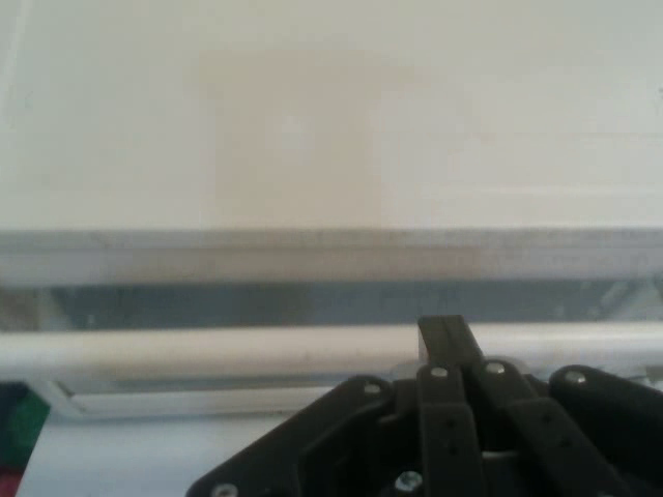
1. Compare the depth of point column 427, row 399 and point column 92, row 390; which is closer to the camera?
Pretty sure it's point column 427, row 399.
2. Estimate the real-world distance between point column 92, row 390 and point column 427, row 399. Measure in centimeters. A rough figure will do.
About 40 centimetres apart.
3. How far is point column 352, row 402 from me, looking through this camera, in centimeters? A rough figure will do.
Depth: 13 centimetres.
4. Quick one: depth of point column 171, row 264, in centimeters? A rough figure will do.
The camera is 31 centimetres from point column 171, row 264.
5. What depth does the camera see point column 146, row 269 at, in centimeters? A rough figure will do.
About 31 centimetres.
